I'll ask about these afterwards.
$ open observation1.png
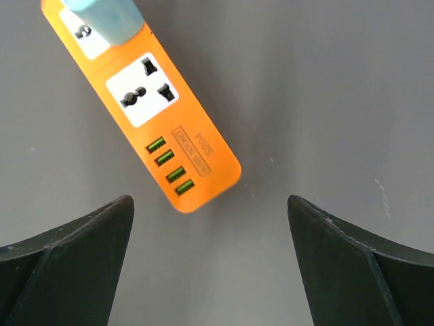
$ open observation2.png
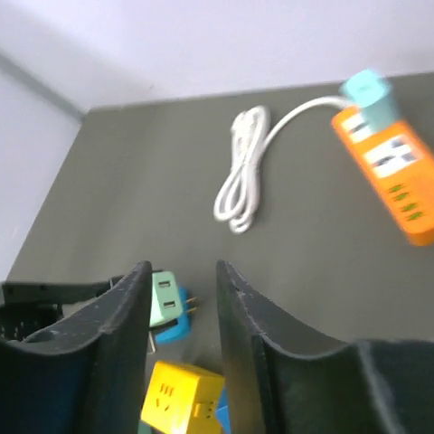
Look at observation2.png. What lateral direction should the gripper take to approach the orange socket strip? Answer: right
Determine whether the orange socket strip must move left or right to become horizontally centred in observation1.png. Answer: right
